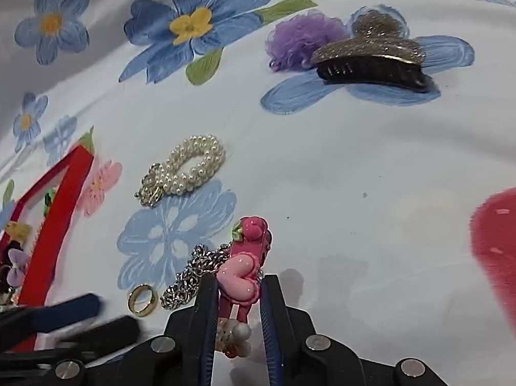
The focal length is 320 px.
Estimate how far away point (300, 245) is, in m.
0.17
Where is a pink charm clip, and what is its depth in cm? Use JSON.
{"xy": [250, 244], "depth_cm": 13.4}
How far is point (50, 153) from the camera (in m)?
0.53
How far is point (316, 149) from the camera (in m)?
0.20
